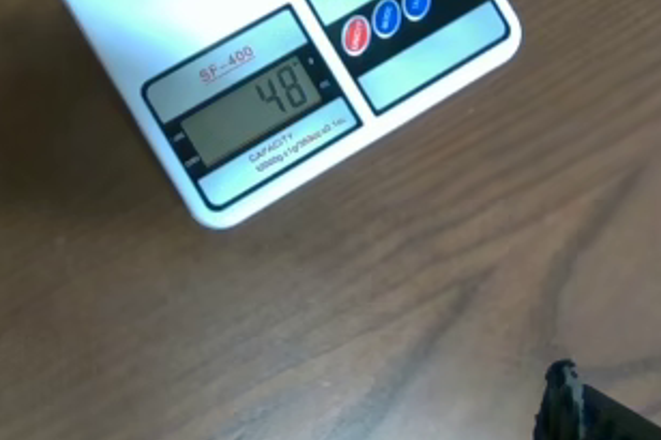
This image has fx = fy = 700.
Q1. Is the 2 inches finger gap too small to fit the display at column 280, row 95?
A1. no

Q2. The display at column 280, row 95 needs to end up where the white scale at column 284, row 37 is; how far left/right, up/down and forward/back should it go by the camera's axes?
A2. 0.1 inches right, 0.9 inches up, 0.1 inches forward

